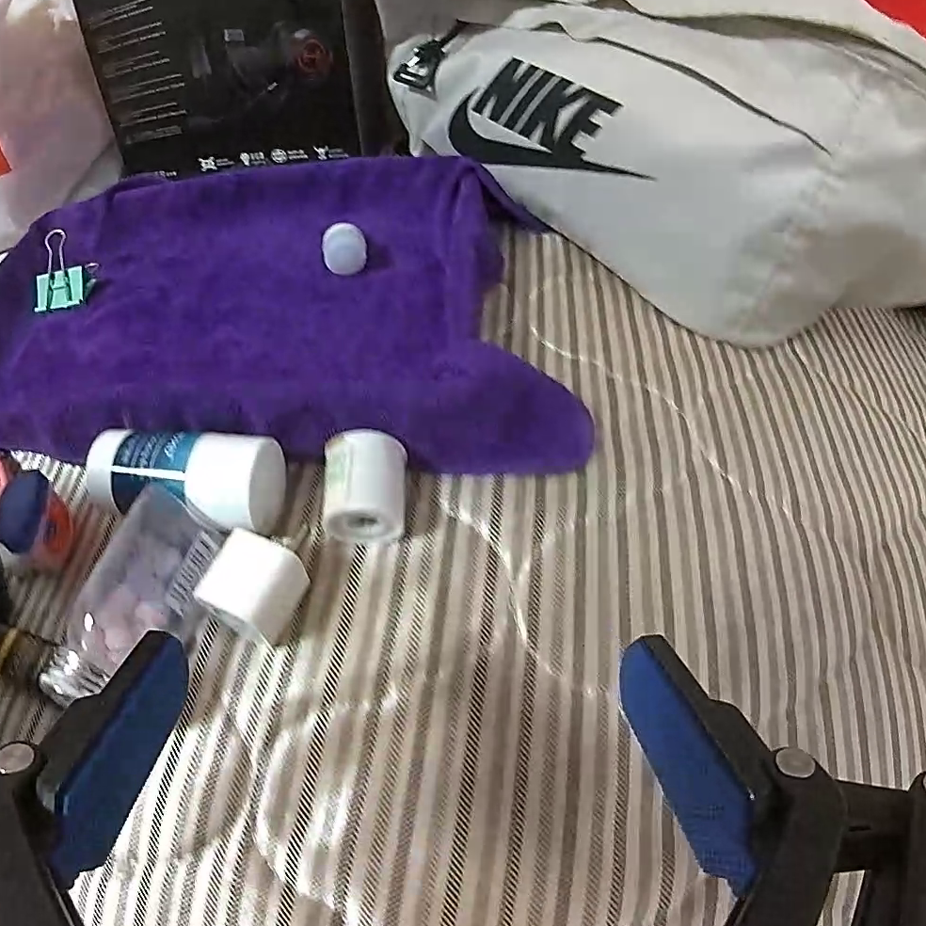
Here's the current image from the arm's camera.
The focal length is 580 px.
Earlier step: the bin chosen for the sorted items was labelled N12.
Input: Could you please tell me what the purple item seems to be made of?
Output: Soft, plush fabric
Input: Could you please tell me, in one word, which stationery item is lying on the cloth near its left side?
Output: Clip
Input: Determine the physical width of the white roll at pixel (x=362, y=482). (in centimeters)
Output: The white roll at pixel (x=362, y=482): about 2.8 cm.
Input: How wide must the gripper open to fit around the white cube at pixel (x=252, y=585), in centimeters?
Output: I'd say 3.3 cm.
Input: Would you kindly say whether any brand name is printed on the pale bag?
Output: Yes, the pale bag has a brand name printed on it.
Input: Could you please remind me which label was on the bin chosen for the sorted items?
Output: N12
